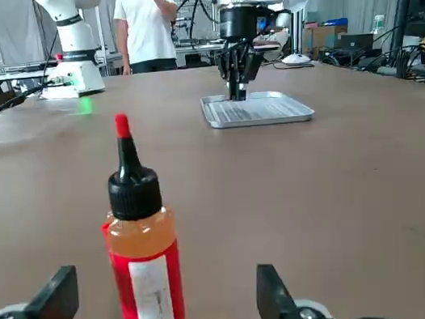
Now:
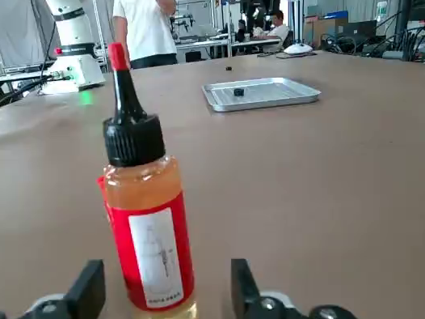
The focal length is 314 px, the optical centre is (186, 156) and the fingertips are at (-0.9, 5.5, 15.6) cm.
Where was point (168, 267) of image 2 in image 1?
[162, 306]
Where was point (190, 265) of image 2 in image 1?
[182, 299]
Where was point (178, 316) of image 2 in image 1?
out of view
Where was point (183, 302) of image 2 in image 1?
out of view
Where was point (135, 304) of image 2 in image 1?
out of view
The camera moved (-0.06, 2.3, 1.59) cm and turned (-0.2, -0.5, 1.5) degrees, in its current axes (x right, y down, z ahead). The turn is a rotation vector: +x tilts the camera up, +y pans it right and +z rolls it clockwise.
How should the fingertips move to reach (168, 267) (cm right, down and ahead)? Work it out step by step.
Match in image 1: (162, 306)
Lens distortion: small
Corrected for the turn = (162, 306) rotated by (0.2, 0.5, -1.5) degrees = (169, 305)
Shift in y = 305 - 267 = 38 px
Pixels from centre = 305 - 156 = 149 px
Depth = (focal length · move down - pixels from centre · move ahead) / shift = (314 · 2.3 - 149 · 1.59) / 38 = (722.2 - 236.91) / 38 = 485.29 / 38 = 12.8 cm
Right of the camera = (x - centre x) · depth / focal length = (168 - 186) · 12.8 / 314 = -0.7 cm
Down from the camera = (y - centre y) · depth / focal length = (267 - 156) · 12.8 / 314 = 4.5 cm
Offset = (right, down, depth) - fingertips = (-0.7, 4.5, 12.8) - (-0.9, 5.5, 15.6) = (0.2, -1.0, -2.8) cm
Would the fingertips close on that exact spot? maybe
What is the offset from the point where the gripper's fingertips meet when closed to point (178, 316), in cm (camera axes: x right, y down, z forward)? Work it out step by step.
Match in image 1: out of view, so can't triangulate
Estimated depth ≈ 13.8 cm
Right of the camera = (x - centre x) · depth / focal length = (178 - 186) · 13.8 / 314 = -0.4 cm
Down from the camera = (y - centre y) · depth / focal length = (316 - 156) · 13.8 / 314 = 7.0 cm
Offset = (right, down, depth) - fingertips = (-0.4, 7.0, 13.8) - (-0.9, 5.5, 15.6) = (0.5, 1.5, -1.8) cm
Would the fingertips close on that exact spot? maybe
